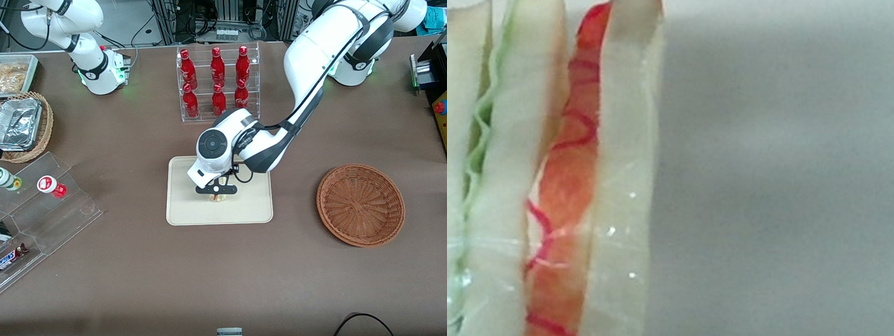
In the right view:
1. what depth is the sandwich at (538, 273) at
10.9 centimeters
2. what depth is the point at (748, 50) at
21.1 centimeters
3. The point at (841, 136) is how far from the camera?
22.5 centimeters
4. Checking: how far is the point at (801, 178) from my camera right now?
22.8 centimeters
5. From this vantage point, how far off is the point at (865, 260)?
24.3 centimeters
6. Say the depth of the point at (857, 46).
21.6 centimeters
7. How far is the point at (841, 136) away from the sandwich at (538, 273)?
14.5 centimeters
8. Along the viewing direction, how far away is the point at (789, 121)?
22.1 centimeters
